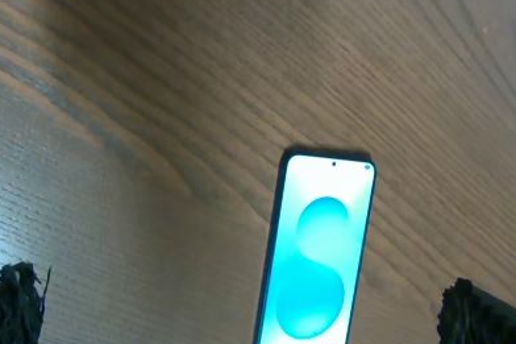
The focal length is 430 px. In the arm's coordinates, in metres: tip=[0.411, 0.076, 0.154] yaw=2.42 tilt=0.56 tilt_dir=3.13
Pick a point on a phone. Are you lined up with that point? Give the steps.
Phone: at (325, 177)
Where the gripper would land: (113, 189)
Error right in the image: about 0.137 m
Error up in the image: about 0.000 m
Image right, in the arm's axes = (cos(yaw), sin(yaw)) = (cos(2.42), sin(2.42)) = (-0.751, 0.661)
Image up, in the arm's axes = (-sin(yaw), cos(yaw)) = (-0.661, -0.751)
Move = error right * image right + error up * image up = 0.137 * (-0.751, 0.661) + 0.000 * (-0.661, -0.751) = (-0.103, 0.091) m
Target = tip + move = (0.411, 0.076) + (-0.103, 0.091) = (0.308, 0.167) m
Distance to move = sqrt((-0.103)^2 + 0.091^2) = 0.137 m
Lined up (within 0.02 m)? 0.137 >= 0.02, so no
